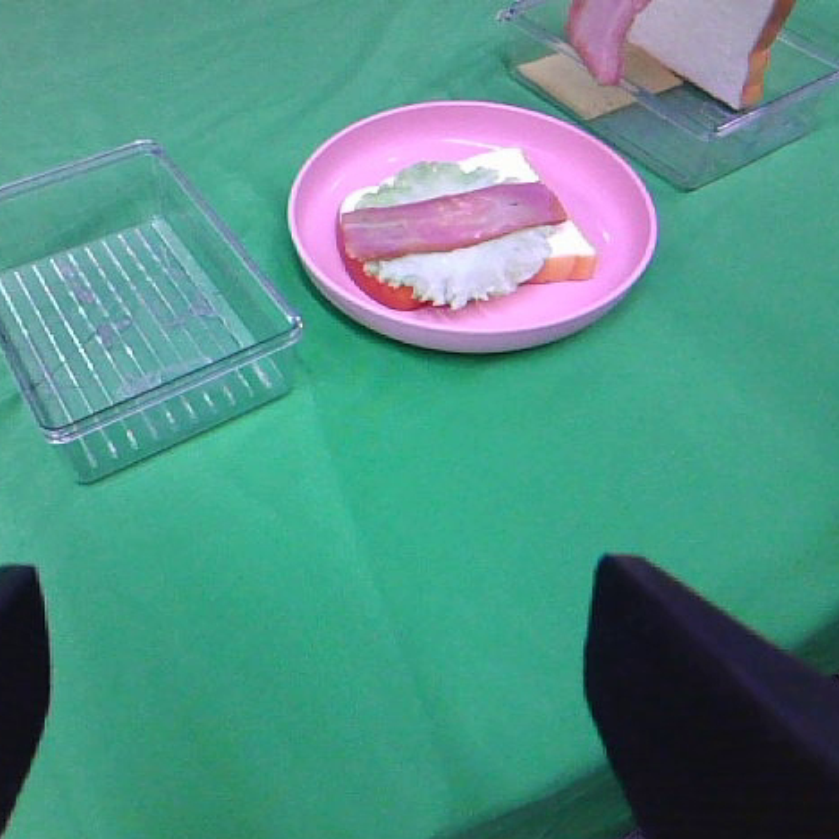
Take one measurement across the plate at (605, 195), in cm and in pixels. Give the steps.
True size ≈ 20.6 cm
Edge pixels: (290, 227), (655, 227)
Size in pixels = 655 - 290 = 365 px
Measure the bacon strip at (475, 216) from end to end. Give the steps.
True size ≈ 12.7 cm
Edge pixels: (344, 240), (559, 202)
Size in pixels = √((559 - 344)² + (240 - 202)²) = 218 px
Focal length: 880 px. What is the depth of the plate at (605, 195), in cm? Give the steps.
Distance from the camera = focal length × true size / size in pixels = 880 × 20.6 / 365 = 49.7 cm
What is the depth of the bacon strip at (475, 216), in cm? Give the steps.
Distance from the camera = focal length × true size / size in pixels = 880 × 12.7 / 218 = 51.3 cm
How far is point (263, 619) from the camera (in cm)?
38.3
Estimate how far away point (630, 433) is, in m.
0.44
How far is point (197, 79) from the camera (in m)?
0.67
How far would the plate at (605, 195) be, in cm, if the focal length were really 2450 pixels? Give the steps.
Distance from the camera = focal length × true size / size in pixels = 2450 × 20.6 / 365 = 138.3 cm
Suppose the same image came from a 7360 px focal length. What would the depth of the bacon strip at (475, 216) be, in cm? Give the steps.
Distance from the camera = focal length × true size / size in pixels = 7360 × 12.7 / 218 = 428.8 cm
